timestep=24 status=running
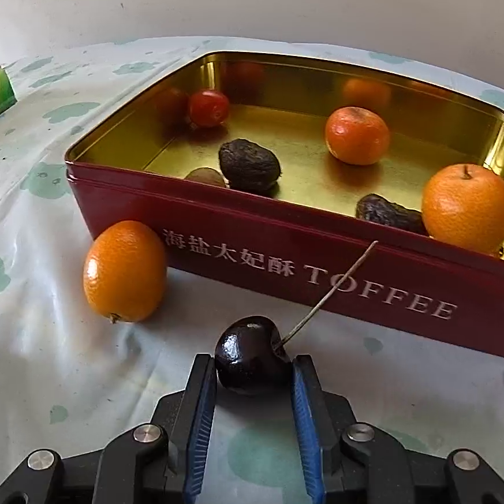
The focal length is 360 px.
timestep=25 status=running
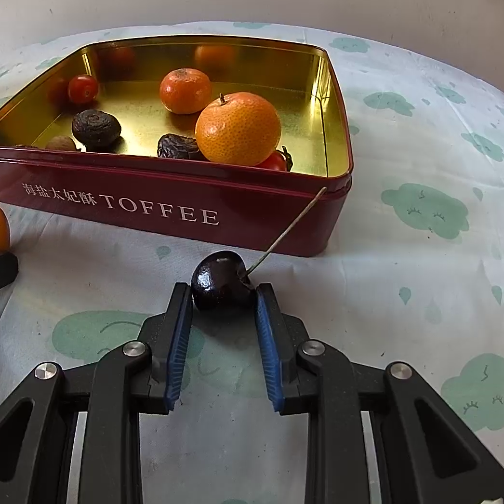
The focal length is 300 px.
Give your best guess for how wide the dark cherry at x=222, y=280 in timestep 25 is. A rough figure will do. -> 2 cm
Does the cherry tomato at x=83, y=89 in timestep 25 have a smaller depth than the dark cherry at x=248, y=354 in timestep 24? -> no
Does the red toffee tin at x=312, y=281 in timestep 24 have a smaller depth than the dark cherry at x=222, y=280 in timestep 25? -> no
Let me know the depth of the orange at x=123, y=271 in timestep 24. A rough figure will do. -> 13 cm
